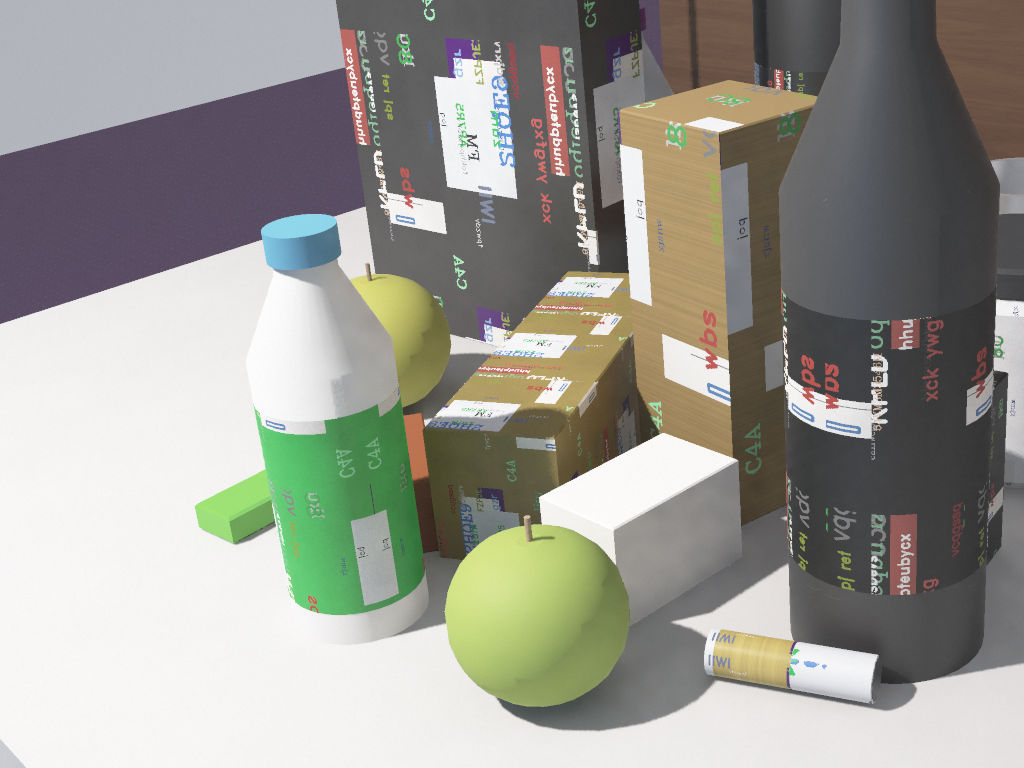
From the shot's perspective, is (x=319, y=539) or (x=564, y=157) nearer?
(x=319, y=539)

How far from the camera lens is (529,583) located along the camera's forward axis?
1.782 feet

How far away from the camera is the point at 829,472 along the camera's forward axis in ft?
1.773

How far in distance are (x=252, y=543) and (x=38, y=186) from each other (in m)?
4.194

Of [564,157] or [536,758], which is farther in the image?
[564,157]

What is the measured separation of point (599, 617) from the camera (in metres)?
0.546

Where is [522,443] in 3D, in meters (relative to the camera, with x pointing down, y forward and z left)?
(0.026, 0.643, -0.005)

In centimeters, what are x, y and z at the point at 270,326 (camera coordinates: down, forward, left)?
(-2.3, 58.4, 9.5)

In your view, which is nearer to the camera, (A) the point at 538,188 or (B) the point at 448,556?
(B) the point at 448,556

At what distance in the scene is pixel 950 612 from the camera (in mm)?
556

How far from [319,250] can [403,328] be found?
228 mm

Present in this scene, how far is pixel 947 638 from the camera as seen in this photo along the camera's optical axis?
22.06 inches

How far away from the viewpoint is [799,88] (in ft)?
2.738

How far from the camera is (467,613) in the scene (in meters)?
0.551

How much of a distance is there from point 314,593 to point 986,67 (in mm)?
765

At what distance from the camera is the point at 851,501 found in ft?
1.769

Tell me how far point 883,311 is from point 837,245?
0.091ft

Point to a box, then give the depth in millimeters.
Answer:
(712,272), 639 millimeters
